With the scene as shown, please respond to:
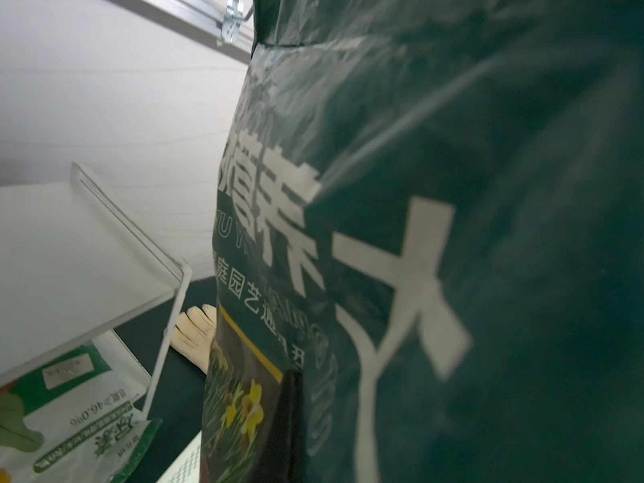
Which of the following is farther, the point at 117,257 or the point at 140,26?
the point at 140,26

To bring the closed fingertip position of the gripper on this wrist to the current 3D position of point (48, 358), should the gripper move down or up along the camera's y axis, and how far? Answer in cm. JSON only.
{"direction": "down", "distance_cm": 2.8}

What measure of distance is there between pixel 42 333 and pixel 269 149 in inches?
8.70

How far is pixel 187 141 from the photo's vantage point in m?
0.49

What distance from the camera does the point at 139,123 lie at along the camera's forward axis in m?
0.41

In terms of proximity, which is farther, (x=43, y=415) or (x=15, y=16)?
(x=15, y=16)

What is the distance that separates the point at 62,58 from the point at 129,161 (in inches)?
6.10

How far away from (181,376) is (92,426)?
29.7 cm

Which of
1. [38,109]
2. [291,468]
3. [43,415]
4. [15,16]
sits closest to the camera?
[291,468]

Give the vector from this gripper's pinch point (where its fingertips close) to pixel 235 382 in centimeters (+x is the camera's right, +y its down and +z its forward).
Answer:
(-3.0, 0.7, 1.6)

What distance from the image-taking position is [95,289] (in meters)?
0.22

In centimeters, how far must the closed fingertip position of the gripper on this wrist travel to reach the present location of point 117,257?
25.5

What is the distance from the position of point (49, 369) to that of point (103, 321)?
0.393 feet

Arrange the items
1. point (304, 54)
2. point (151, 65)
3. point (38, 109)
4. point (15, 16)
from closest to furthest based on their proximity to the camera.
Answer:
1. point (304, 54)
2. point (15, 16)
3. point (38, 109)
4. point (151, 65)

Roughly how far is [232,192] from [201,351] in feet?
1.83

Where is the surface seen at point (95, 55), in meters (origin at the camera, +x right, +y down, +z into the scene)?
(-0.296, -0.228, 0.327)

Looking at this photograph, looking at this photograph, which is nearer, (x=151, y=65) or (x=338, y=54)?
(x=338, y=54)

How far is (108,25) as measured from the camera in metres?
0.32

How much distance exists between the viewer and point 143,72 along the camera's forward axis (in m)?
0.38

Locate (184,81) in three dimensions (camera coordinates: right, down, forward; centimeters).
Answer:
(-22.6, -24.5, 42.1)

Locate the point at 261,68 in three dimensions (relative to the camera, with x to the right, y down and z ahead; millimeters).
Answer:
(-24, -63, 102)

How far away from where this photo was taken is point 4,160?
1.067 ft

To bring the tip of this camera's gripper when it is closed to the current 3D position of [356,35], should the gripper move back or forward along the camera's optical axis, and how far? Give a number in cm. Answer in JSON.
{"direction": "back", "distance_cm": 2.7}

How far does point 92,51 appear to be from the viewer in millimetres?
323

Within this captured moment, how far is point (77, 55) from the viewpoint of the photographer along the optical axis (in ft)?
1.04

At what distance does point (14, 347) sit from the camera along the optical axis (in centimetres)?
16.6

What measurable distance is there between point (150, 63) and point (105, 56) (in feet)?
0.18
